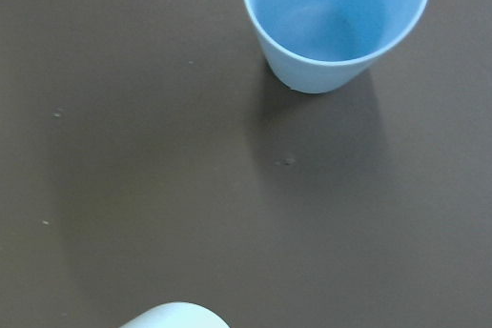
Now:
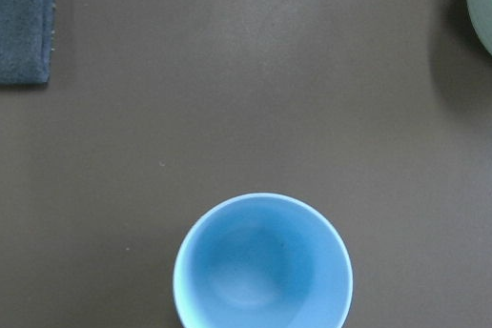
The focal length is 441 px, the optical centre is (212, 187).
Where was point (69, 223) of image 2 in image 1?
[130, 52]
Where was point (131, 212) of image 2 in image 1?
[187, 27]
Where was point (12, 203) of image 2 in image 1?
[74, 46]
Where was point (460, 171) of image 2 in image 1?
out of view
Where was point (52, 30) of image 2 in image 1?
out of view
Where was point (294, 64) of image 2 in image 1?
out of view
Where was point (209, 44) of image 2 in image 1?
out of view
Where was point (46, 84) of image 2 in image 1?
out of view
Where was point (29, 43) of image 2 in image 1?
out of view
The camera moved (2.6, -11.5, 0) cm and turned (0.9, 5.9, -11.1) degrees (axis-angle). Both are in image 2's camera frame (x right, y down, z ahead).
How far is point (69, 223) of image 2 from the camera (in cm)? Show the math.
Match in image 1: (130, 52)
Lens distortion: small
Corrected for the turn = (130, 52) rotated by (-0.9, -5.9, 11.1) degrees = (110, 39)
Disparity in y = 39 - 223 = -184 px
Pixels from centre = 39 - 187 = -148 px
Depth = (focal length * move down - pixels from centre * move ahead) / disparity = (441 * (-11.5) - (-148) * 0) / (-184) = (-5071.5 - 0) / (-184) = -5071.5 / (-184) = 27.6 cm
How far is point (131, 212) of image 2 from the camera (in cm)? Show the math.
Match in image 1: (187, 27)
Lens distortion: small
Corrected for the turn = (187, 27) rotated by (-0.9, -5.9, 11.1) degrees = (172, 27)
Disparity in y = 27 - 212 = -185 px
Pixels from centre = 27 - 187 = -160 px
Depth = (focal length * move down - pixels from centre * move ahead) / disparity = (441 * (-11.5) - (-160) * 0) / (-185) = (-5071.5 - 0) / (-185) = -5071.5 / (-185) = 27.4 cm
